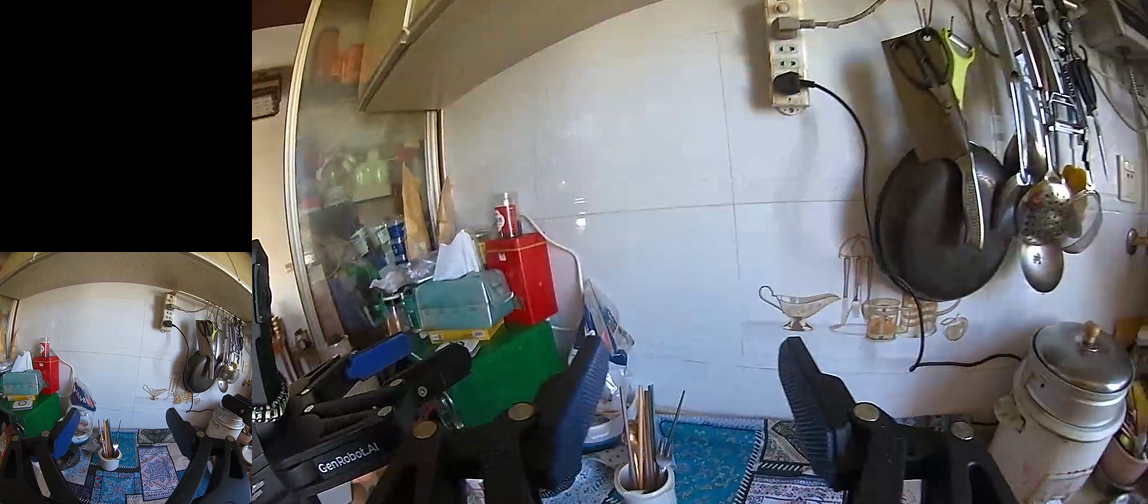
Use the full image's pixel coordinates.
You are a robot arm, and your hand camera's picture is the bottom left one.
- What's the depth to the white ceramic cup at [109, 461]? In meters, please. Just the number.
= 0.376
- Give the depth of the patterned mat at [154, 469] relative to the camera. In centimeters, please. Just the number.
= 42.2
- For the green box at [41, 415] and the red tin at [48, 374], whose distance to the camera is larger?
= red tin
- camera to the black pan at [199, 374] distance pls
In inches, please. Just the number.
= 19.5
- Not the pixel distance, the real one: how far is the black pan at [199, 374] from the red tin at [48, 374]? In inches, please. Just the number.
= 28.9
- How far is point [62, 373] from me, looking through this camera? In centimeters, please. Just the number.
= 57.9
